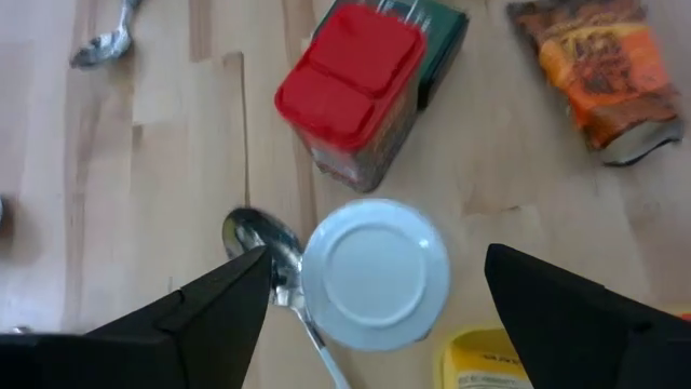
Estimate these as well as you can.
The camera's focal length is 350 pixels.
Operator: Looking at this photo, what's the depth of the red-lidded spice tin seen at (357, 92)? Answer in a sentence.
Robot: Measured from the camera, the red-lidded spice tin seen at (357, 92) is 0.146 m away.
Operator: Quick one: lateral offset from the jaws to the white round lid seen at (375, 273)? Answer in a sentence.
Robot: Measured left/right from the fingertips, the white round lid seen at (375, 273) sits 0.002 m left.
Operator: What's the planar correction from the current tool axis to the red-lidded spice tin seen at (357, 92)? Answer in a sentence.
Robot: The alignment correction needed for the red-lidded spice tin seen at (357, 92) in the end effector's frame is 0.006 m left and 0.047 m up.
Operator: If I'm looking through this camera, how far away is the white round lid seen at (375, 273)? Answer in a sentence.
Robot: The camera sees the white round lid seen at (375, 273) at a depth of 0.103 m.
